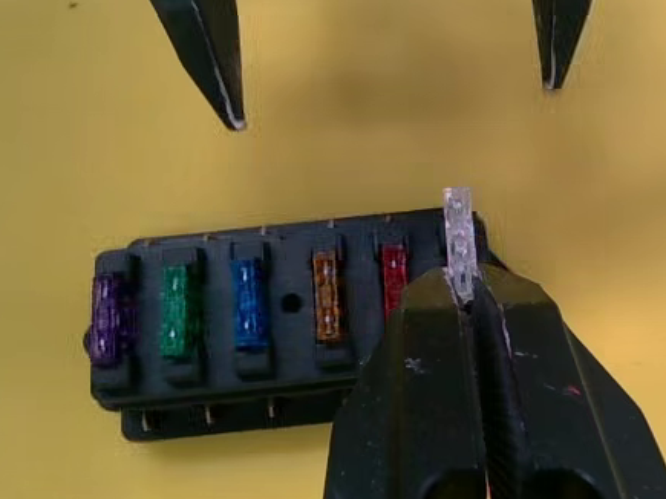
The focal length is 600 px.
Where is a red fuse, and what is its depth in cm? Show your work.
Pixel: (328, 313)
Edge pixels: (325, 251), (330, 342)
Size in pixels = sqrt((330 - 325)**2 + (342 - 251)**2) = 91 px
True size ~ 2.1 cm
Distance = focal length * true size / size in pixels = 600 * 2.1 / 91 = 13.8 cm
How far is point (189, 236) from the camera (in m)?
0.15
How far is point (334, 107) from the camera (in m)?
0.18
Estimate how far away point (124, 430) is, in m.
0.14
